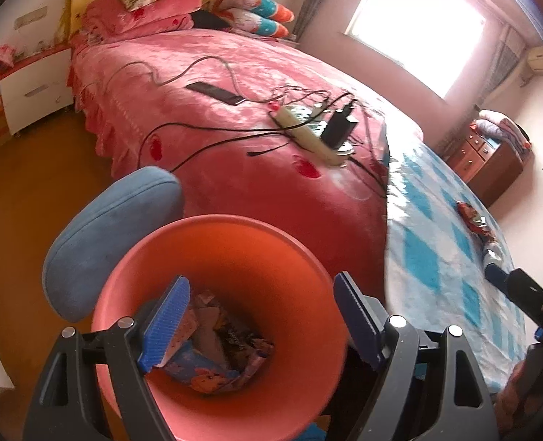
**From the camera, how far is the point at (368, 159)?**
The distance between the camera and the point at (368, 159) comes out to 18.9 inches.

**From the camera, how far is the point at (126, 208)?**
The distance between the camera and the point at (126, 208) comes out to 8.8 inches.

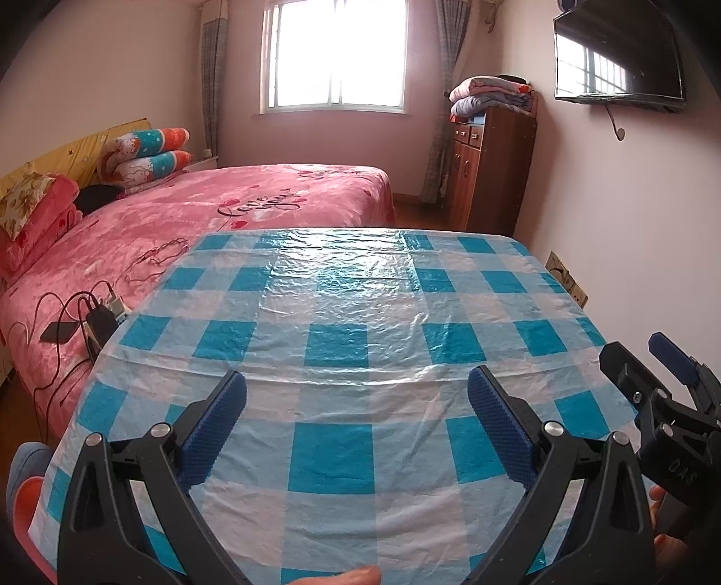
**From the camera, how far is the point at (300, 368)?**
The distance between the camera and the point at (300, 368) comes out to 9.1 inches.

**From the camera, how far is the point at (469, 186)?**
The distance between the camera and the point at (469, 186) comes out to 56.5 inches.

